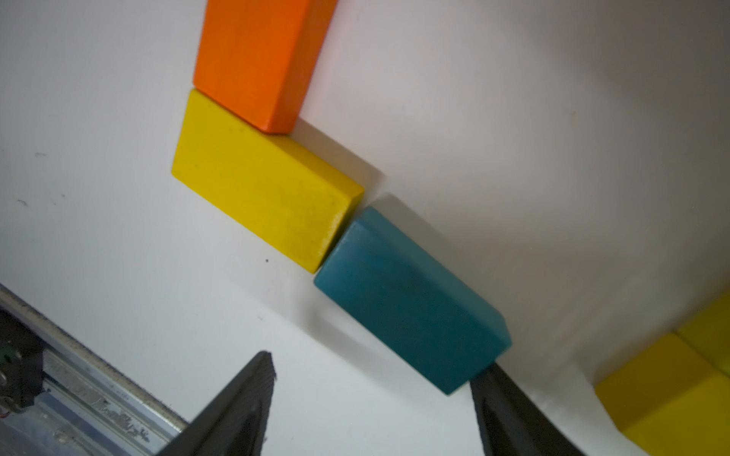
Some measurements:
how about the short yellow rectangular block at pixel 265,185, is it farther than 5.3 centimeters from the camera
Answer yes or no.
yes
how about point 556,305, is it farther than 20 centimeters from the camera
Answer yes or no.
no
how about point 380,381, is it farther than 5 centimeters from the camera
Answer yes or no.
yes
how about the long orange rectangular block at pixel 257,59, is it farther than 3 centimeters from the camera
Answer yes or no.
yes
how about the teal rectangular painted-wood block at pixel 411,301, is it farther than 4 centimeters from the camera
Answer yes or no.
yes
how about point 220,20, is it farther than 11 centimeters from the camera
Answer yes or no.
no
